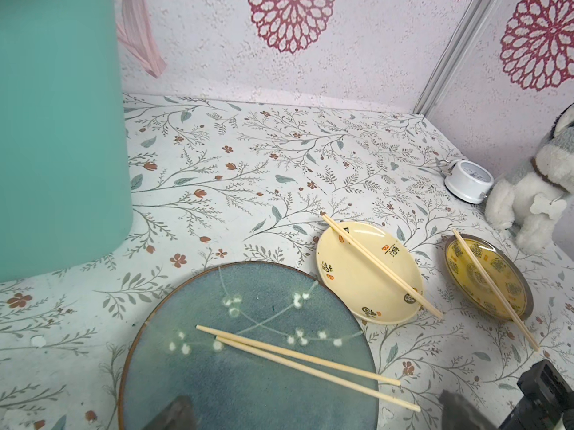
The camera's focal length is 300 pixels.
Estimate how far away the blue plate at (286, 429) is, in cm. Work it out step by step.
True span ≈ 17.2 cm
Opposite edges: (120, 385), (338, 385)
Apparent span = 338 - 120 = 218 px
Distance from the camera = focal length * true span / apparent span = 300 * 17.2 / 218 = 23.7 cm
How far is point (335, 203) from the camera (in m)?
0.464
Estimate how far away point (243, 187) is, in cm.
42.2
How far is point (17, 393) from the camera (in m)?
0.216
